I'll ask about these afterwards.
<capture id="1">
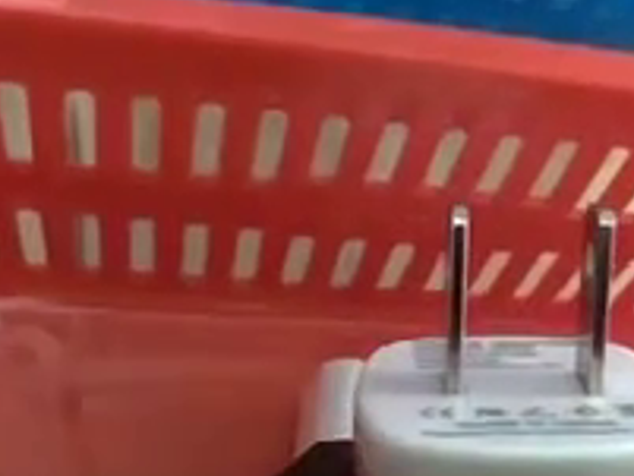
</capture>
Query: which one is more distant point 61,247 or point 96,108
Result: Point 61,247
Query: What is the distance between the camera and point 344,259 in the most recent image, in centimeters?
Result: 14.3 centimeters
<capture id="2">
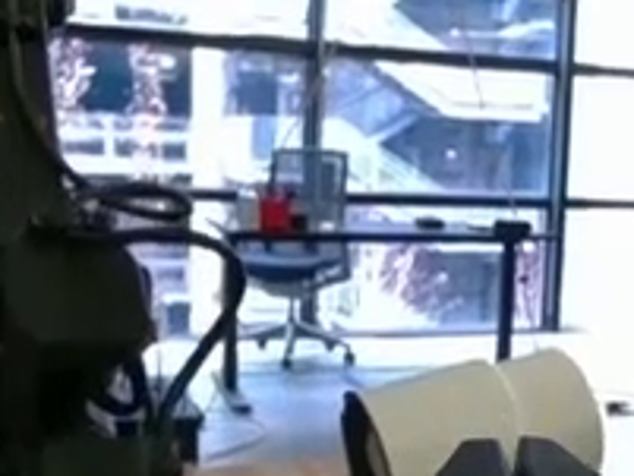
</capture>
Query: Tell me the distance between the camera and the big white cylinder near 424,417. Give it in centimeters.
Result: 63.5 centimeters
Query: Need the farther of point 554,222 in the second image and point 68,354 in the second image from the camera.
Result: Point 554,222 in the second image
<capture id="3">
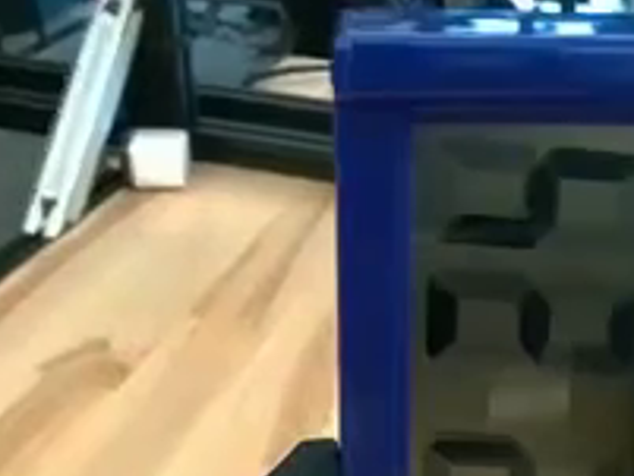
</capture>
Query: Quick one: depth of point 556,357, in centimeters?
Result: 9.0 centimeters
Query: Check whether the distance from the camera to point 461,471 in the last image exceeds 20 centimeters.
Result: No
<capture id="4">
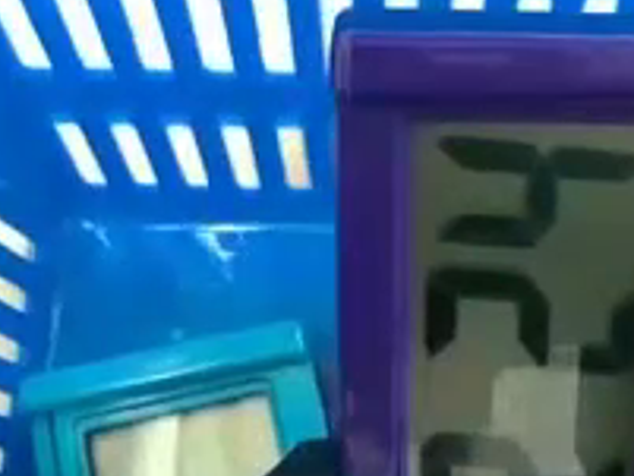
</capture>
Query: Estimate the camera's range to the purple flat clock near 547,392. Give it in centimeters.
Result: 8.6 centimeters
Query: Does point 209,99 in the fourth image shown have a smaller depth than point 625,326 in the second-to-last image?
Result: No
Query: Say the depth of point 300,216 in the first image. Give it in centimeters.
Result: 13.4 centimeters
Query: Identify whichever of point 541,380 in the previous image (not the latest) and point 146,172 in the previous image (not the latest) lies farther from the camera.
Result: Point 146,172 in the previous image (not the latest)
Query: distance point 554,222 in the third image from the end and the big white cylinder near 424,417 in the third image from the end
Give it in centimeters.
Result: 440.4 centimeters
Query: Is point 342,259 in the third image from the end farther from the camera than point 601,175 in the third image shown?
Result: Yes
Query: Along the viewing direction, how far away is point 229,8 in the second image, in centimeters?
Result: 464.7 centimeters
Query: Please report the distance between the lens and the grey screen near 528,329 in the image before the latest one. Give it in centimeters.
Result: 8.9 centimeters
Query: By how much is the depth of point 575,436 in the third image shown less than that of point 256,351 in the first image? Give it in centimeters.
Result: 6.0 centimeters
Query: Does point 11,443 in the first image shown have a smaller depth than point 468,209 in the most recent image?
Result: No
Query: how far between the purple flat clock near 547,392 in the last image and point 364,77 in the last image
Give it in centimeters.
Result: 3.1 centimeters
